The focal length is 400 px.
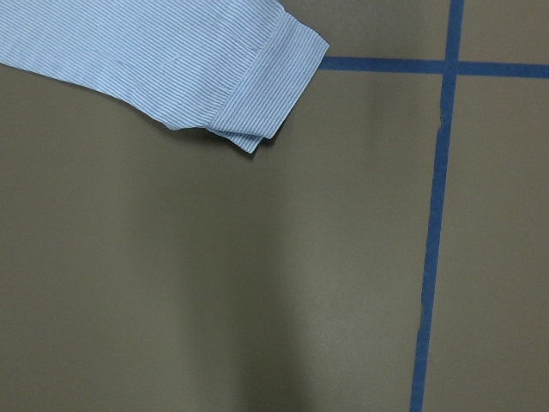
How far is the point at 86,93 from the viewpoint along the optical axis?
321 mm

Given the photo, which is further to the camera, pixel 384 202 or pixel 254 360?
pixel 254 360

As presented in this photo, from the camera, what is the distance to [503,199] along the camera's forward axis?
1.004 ft

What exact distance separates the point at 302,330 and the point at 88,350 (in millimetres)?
186

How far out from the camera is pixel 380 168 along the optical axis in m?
0.310

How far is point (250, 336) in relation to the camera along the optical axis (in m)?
0.332

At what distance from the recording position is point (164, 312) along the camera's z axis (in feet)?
1.097

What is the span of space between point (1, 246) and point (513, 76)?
0.435 m

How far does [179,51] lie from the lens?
0.312m

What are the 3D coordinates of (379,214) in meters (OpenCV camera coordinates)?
(0.082, 0.007, 0.314)

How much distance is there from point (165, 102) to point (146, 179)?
6.4cm

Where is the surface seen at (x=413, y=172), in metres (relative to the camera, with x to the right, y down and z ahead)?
(0.107, -0.025, 0.309)

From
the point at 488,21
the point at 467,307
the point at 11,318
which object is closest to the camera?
the point at 488,21

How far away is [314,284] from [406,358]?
0.316 ft

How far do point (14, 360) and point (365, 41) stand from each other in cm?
40.1

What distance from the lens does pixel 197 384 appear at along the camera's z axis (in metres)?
0.339

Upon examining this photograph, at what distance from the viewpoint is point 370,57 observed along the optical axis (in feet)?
0.993

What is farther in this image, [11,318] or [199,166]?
[11,318]

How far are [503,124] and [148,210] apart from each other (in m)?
0.286

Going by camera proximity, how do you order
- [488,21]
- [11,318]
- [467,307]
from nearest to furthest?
1. [488,21]
2. [467,307]
3. [11,318]

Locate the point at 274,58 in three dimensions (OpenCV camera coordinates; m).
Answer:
(-0.001, -0.112, 0.305)

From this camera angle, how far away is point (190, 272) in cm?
32.9
